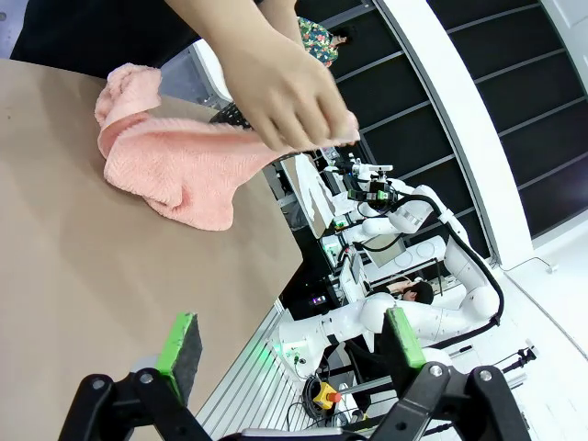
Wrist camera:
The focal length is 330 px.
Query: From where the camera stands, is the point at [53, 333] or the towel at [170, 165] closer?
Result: The point at [53, 333], by the look of it.
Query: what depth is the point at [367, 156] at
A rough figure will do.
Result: Depth: 465 cm.
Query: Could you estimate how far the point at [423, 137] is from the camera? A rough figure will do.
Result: Approximately 445 cm.
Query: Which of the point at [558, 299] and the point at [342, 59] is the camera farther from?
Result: The point at [342, 59].
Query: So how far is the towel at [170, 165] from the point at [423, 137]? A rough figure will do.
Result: Close to 459 cm.
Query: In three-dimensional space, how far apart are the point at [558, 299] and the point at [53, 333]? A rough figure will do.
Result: Around 444 cm, point to point.
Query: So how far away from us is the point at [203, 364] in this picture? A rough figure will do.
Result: Somewhere near 50 cm.
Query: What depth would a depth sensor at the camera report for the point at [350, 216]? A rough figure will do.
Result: That's 286 cm.
